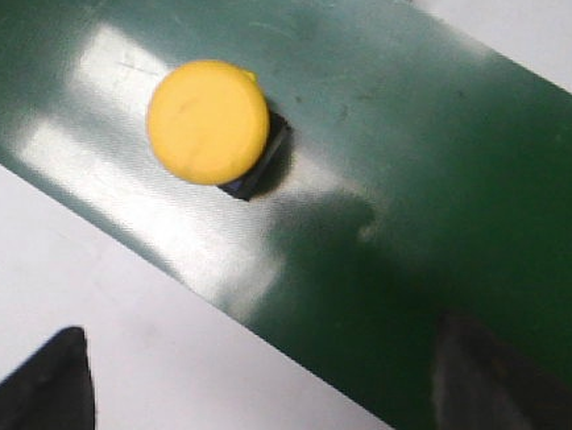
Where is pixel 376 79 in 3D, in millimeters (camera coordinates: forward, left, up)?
(261, -36, 54)

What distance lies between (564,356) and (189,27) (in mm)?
198

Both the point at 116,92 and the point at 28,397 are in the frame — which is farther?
the point at 116,92

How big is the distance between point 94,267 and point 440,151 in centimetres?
18.9

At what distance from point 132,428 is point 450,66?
0.778 feet

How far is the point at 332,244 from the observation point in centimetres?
26.4

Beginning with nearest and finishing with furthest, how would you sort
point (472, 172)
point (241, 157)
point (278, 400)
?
point (241, 157) < point (472, 172) < point (278, 400)

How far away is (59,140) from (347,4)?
0.432ft

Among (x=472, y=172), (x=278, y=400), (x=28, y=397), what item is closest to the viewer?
(x=28, y=397)

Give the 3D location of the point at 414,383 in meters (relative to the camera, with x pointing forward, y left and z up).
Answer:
(0.263, -0.051, -0.066)

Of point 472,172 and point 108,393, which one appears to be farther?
point 108,393

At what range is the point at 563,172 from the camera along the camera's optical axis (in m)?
0.257

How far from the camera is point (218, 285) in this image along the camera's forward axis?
0.267 m

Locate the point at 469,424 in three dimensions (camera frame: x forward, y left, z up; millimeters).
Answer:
(102, -28, -32)

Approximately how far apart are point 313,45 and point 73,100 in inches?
4.06

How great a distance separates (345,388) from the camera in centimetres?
26.4

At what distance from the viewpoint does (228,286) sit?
26.7 cm

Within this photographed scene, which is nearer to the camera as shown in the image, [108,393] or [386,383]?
[386,383]

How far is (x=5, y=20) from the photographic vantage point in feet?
0.888

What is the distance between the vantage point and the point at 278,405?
13.20 inches

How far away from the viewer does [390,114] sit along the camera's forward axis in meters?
0.261

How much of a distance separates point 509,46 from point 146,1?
17.9cm

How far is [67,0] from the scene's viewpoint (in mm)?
269
